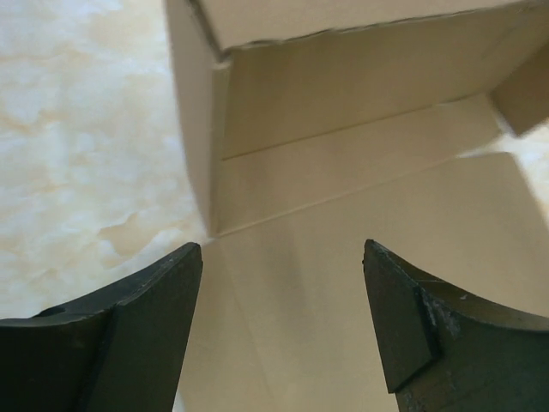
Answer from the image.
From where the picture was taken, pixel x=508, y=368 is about 5.5cm away.
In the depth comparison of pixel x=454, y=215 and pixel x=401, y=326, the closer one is pixel x=401, y=326.
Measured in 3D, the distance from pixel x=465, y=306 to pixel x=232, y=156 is 22.3cm.
